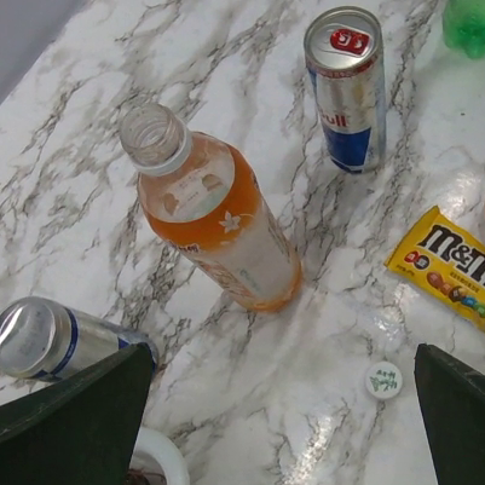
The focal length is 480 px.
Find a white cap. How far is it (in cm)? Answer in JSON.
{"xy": [382, 377], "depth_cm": 36.4}
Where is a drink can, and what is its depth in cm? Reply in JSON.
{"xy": [344, 41], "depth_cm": 30.8}
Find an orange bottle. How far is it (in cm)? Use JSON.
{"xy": [202, 202], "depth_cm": 23.7}
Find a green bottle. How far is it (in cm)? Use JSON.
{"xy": [475, 24], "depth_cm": 40.4}
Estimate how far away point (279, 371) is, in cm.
39.3
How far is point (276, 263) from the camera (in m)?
0.329
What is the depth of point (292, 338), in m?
0.399
